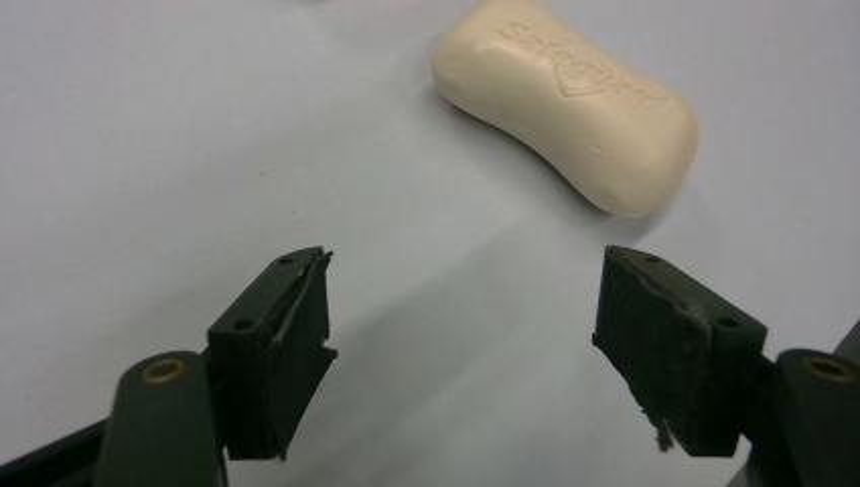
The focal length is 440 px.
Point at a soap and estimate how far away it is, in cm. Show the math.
Position in the image: (566, 100)
Opposite edges: (533, 149), (603, 52)
Size in the image = √((603 - 533)² + (149 - 52)²) = 120 px
Physical size ≈ 3.9 cm
Distance = focal length · physical size / size in the image = 440 · 3.9 / 120 = 14.3 cm
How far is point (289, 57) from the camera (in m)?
0.161
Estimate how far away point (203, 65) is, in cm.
15.4
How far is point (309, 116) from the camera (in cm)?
15.2
